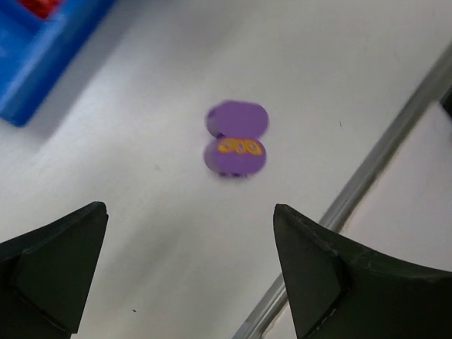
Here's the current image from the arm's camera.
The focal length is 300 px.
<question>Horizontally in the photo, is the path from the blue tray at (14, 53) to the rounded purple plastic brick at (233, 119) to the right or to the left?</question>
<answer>right</answer>
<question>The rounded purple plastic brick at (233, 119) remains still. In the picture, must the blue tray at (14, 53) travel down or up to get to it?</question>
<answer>down</answer>
